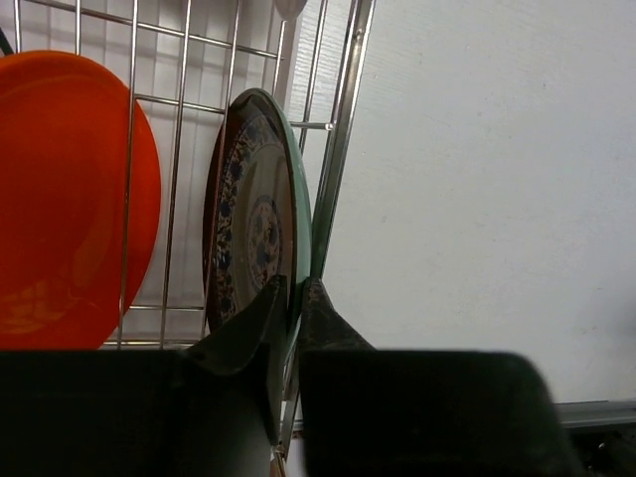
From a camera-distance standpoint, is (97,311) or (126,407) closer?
(126,407)

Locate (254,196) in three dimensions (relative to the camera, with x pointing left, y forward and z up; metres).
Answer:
(0.029, 0.202, 0.024)

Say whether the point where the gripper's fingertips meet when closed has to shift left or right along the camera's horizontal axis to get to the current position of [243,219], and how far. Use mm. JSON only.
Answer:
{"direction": "left", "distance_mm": 31}

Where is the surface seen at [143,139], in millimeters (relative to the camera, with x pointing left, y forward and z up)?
(95, 222, 59)

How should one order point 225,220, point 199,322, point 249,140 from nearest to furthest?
point 249,140
point 225,220
point 199,322

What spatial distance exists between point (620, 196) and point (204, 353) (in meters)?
0.49

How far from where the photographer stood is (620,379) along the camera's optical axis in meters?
0.51

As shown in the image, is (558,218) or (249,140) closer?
(249,140)

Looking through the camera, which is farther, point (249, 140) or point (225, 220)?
point (225, 220)

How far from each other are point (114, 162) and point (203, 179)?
6.7cm

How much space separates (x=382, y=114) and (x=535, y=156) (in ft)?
0.54

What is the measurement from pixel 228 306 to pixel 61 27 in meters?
0.18

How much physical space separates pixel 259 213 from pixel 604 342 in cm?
50.1

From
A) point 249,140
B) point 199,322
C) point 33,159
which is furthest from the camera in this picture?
point 199,322

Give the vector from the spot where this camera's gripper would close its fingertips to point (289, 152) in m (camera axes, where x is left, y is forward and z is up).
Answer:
(0.003, 0.002, 0.052)

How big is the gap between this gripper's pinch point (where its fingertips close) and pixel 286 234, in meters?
0.03

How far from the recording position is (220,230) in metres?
0.24

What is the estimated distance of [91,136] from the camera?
0.614 ft

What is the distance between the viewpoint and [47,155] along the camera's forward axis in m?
0.17

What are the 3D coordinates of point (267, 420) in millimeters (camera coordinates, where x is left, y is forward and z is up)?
(8, 70, -32)

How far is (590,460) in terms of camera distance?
0.52 m

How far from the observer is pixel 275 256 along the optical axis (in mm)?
179

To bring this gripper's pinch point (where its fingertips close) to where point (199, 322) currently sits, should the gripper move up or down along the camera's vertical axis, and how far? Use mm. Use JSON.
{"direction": "down", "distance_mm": 45}

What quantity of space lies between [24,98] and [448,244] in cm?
32.5

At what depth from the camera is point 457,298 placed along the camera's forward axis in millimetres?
385

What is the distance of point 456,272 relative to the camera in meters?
0.38

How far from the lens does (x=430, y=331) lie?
38.7cm
